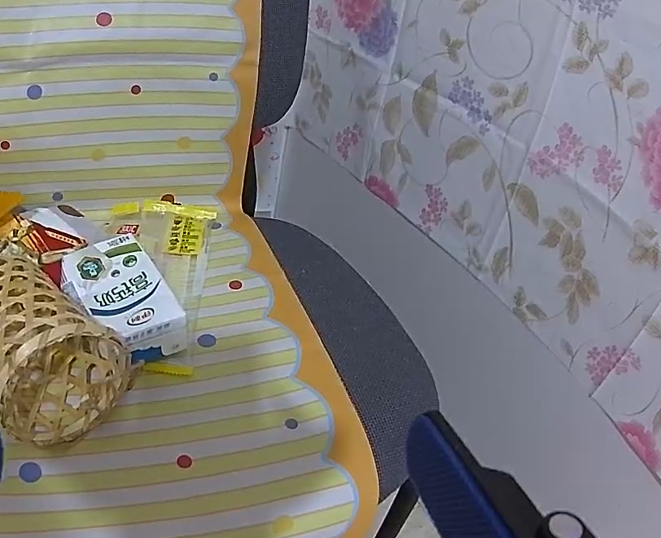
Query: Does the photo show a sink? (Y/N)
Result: N
Query: I need to know which of the milk carton and the point at (32,304) is farther from the camera. If it isn't there, say "absent".
Result: The milk carton
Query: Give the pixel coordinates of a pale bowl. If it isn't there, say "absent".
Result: absent
Query: Point to the red packet. If it isn't there, say "absent".
Result: (45,237)
